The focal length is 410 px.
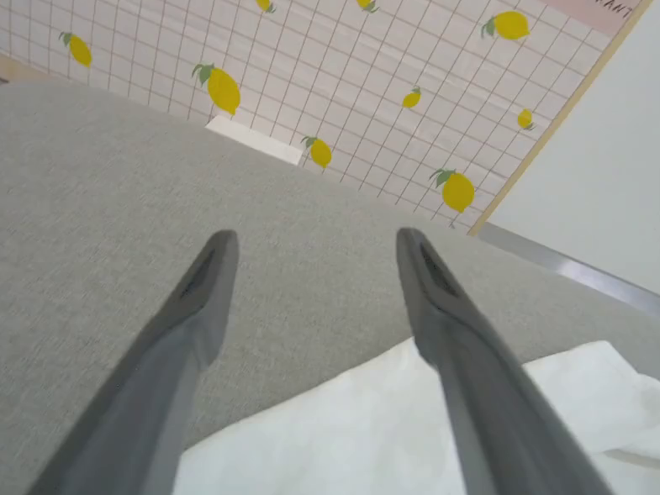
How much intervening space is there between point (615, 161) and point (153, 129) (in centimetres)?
116.1

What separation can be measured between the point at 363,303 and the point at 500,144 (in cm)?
74.6

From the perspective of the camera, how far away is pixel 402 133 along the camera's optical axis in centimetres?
91.4

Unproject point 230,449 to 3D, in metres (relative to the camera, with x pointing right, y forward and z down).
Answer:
(-0.047, 0.196, 0.095)

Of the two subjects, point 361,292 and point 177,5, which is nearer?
point 361,292

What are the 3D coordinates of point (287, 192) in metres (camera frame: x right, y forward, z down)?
(-0.041, 0.392, -0.054)

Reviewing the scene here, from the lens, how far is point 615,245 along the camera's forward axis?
124.4 cm

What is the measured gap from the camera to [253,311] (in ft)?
0.862

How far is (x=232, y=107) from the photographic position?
2.997 ft

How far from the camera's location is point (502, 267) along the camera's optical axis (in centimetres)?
45.2

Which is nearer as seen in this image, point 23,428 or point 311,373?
point 23,428

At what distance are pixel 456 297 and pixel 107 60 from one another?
1.051m

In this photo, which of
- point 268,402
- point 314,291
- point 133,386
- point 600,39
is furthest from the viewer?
point 600,39

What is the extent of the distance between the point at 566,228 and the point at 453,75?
0.653 metres

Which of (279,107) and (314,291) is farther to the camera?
(279,107)

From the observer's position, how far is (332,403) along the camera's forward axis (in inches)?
9.17

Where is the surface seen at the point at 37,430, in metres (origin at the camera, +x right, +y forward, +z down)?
(-0.128, 0.173, 0.081)

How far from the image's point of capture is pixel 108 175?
30.6 cm

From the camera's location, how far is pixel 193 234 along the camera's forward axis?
0.293 m

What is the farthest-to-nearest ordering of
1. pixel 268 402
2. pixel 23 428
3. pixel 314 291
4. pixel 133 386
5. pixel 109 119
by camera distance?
pixel 109 119
pixel 314 291
pixel 268 402
pixel 23 428
pixel 133 386

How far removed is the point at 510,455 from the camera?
60 mm

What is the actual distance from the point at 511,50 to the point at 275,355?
811 millimetres

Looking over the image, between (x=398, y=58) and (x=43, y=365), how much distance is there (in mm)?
820
